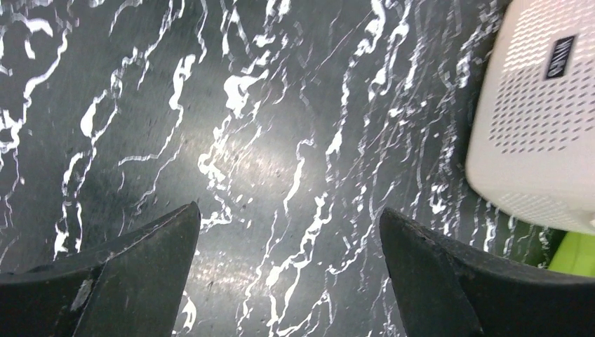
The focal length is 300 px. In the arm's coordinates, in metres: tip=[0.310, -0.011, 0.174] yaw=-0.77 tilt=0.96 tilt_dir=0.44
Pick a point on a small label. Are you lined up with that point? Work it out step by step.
Small label: at (563, 45)
Spot straight below the gripper: (215, 190)
Offset right in the image ≈ 0.399 m
Offset up in the image ≈ 0.174 m
Image right, in the arm's axes = (cos(yaw), sin(yaw)) = (cos(-0.77), sin(-0.77)) = (0.718, -0.696)
Image up, in the arm's axes = (-sin(yaw), cos(yaw)) = (0.696, 0.718)
Move = offset right × image right + offset up × image up = 0.399 × (0.718, -0.696) + 0.174 × (0.696, 0.718) = (0.408, -0.153) m
New position = tip + move = (0.310, -0.011) + (0.408, -0.153) = (0.718, -0.164) m
Length of the move = √(0.408² + (-0.153)²) = 0.436 m
Lined up (within 0.02 m)? 0.436 ≥ 0.02, so no
